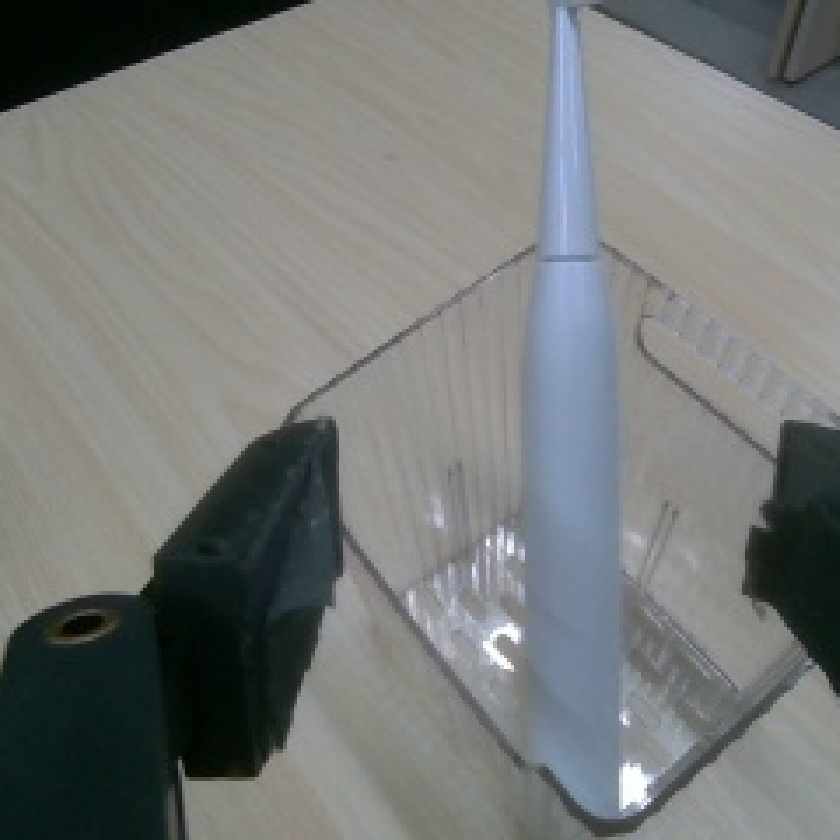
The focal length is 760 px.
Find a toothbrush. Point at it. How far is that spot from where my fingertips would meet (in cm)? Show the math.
Where the fingertips would meet: pixel (544, 478), depth ≈ 11.2 cm
Toothbrush: pixel (568, 456), depth ≈ 17.4 cm
Forward = object depth - fingertip depth = 17.4 - 11.2 = 6.2 cm
Right of the fingertips ≈ 1.0 cm
Down from the fingertips ≈ 0.0 cm
Straight-line distance = sqrt(forward^2 + right^2 + down^2) = sqrt(6.2^2 + 1.0^2 + 0.0^2) = 6.3 cm
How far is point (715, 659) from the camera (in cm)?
24.3
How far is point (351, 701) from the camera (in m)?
0.237
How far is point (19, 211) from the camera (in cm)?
38.6
